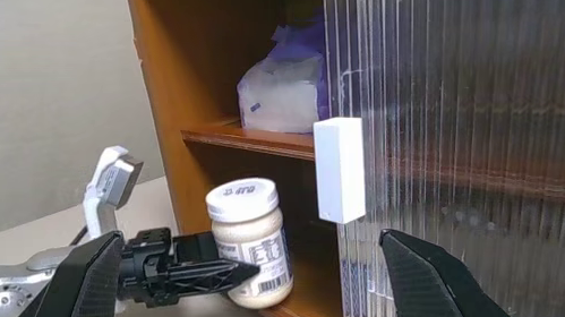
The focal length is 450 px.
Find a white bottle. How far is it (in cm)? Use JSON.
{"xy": [242, 210], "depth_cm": 32.8}
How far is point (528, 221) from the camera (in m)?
0.193
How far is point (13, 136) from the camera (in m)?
0.941
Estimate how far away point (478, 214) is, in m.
0.208
